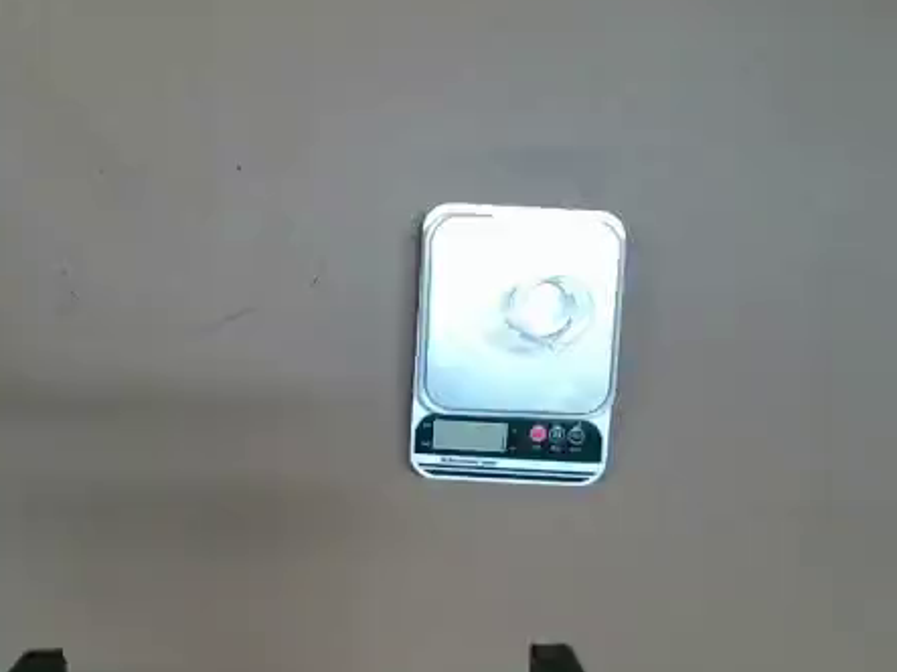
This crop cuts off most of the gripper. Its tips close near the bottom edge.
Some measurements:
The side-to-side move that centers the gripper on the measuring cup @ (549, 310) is 151 millimeters to the right.
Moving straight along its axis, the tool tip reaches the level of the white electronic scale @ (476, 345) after 419 millimeters.
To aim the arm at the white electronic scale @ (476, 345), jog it 100 millimeters to the right and 29 millimeters up.
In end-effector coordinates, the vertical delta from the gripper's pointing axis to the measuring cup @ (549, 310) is 54 millimeters up.
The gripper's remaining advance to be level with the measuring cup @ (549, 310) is 418 millimeters.
